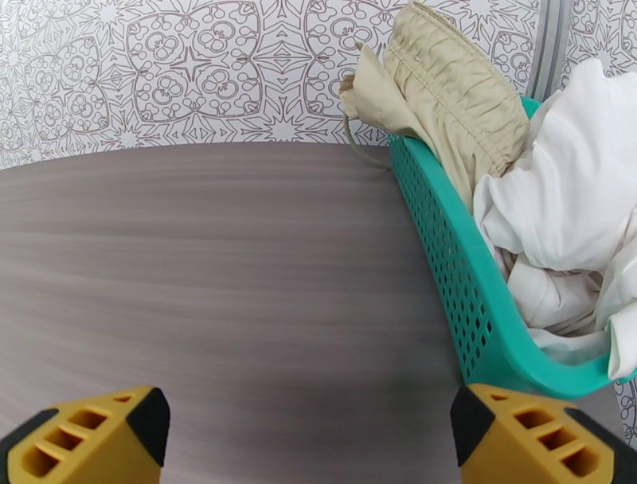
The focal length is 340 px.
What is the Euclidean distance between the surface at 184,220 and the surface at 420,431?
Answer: Roughly 26.3 cm.
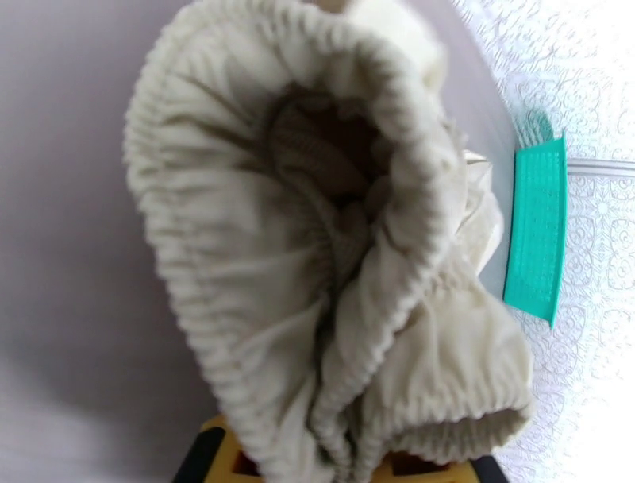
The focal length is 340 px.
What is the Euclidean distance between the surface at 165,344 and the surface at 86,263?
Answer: Roughly 4.1 cm.
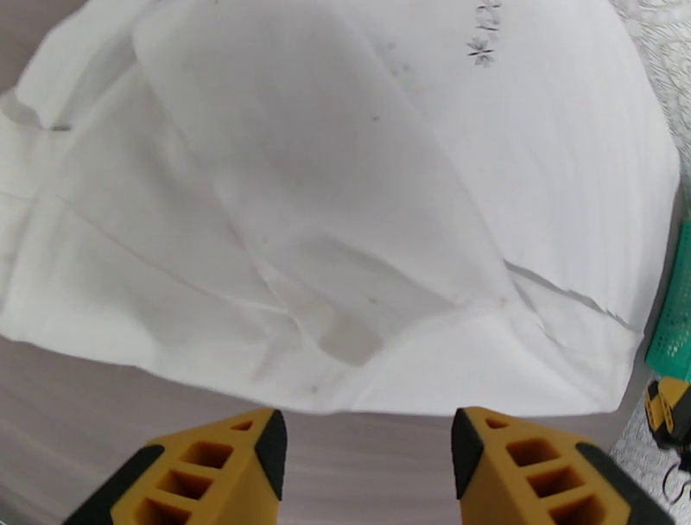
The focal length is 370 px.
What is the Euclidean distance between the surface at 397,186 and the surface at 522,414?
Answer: Roughly 23.3 cm.
